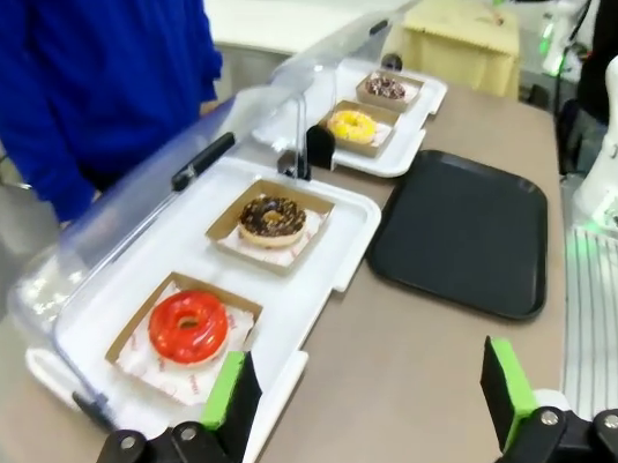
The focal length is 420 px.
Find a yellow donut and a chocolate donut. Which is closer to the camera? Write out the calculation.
Yellow donut: pixel (349, 124), depth ≈ 77.8 cm
Chocolate donut: pixel (379, 86), depth ≈ 91.0 cm
Comparison: 77.8 < 91.0
Closer: yellow donut
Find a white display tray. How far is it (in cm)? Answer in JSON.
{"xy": [173, 245], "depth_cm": 55.7}
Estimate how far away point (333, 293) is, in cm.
52.8
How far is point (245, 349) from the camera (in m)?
0.441
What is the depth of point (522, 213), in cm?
68.0
